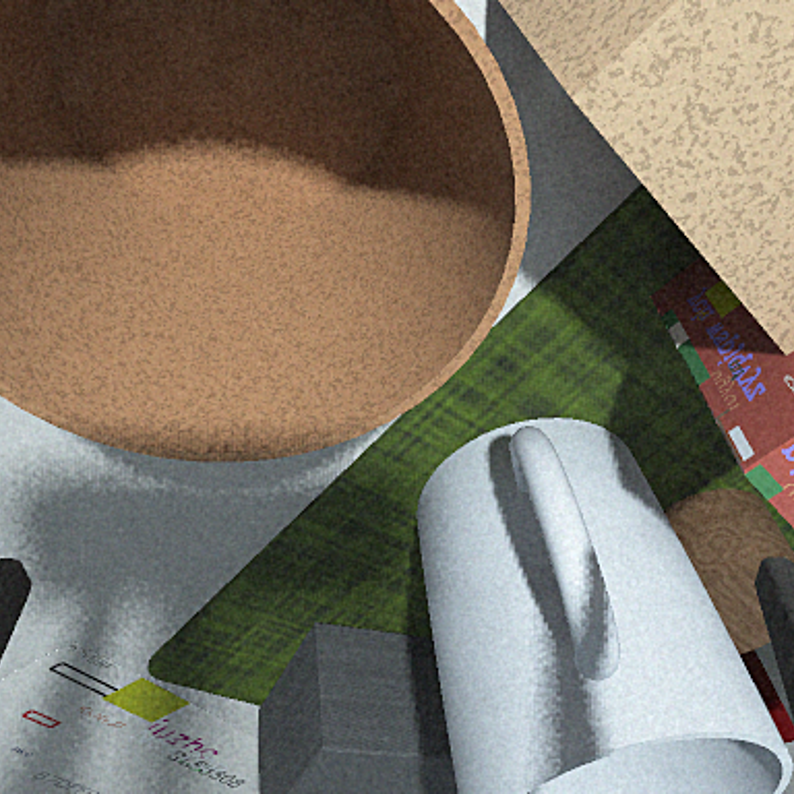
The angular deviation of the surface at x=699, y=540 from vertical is 0 deg.
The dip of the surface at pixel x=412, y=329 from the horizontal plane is 85 deg.
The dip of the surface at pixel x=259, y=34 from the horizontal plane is 0 deg.
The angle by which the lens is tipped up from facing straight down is 41 deg.
